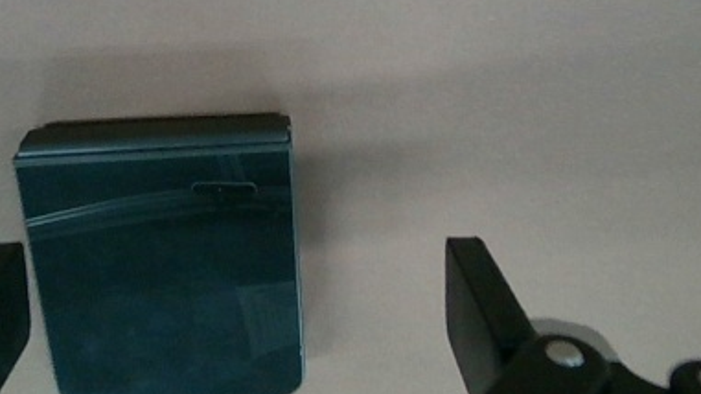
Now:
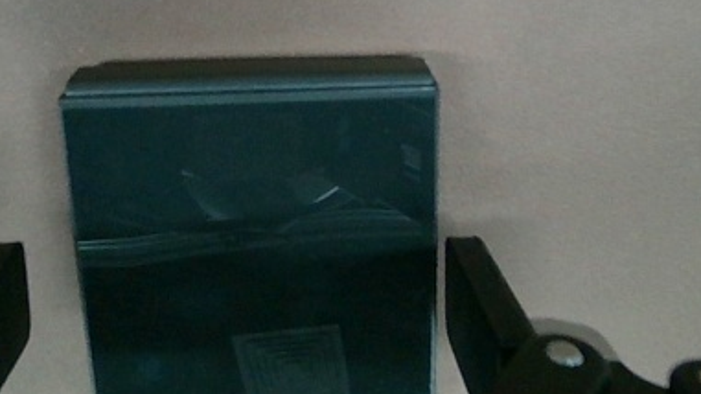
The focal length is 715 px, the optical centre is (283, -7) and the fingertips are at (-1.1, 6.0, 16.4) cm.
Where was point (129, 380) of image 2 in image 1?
[78, 356]
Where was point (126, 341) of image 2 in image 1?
[73, 327]
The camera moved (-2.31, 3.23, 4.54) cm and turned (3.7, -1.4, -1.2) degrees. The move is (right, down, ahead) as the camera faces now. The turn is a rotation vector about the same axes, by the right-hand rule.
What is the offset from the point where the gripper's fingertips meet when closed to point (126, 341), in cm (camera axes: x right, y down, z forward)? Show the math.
Match in image 1: (73, 327)
Lens distortion: small
Without the rotation = (73, 327) rotated by (-3.7, 1.4, 1.2) degrees = (78, 378)
Shift in x = 78 − 126 = -48 px
Pixels from centre = 78 − 283 = -205 px
Depth = (focal length × move right − pixels from centre × move ahead) / shift = (715 × (-2.31) − (-205) × 4.54) / (-48) = (-1651.65 − (-930.7)) / (-48) = -720.95 / (-48) = 15.0 cm
Right of the camera = (x − centre x) × depth / focal length = (126 − 283) × 15.0 / 715 = -3.3 cm
Down from the camera = (y − centre y) × depth / focal length = (341 − (-7)) × 15.0 / 715 = 7.3 cm
Offset = (right, down, depth) − fingertips = (-3.3, 7.3, 15.0) − (-1.1, 6.0, 16.4) = (-2.2, 1.3, -1.4) cm
Would the fingertips close on that exact spot? maybe
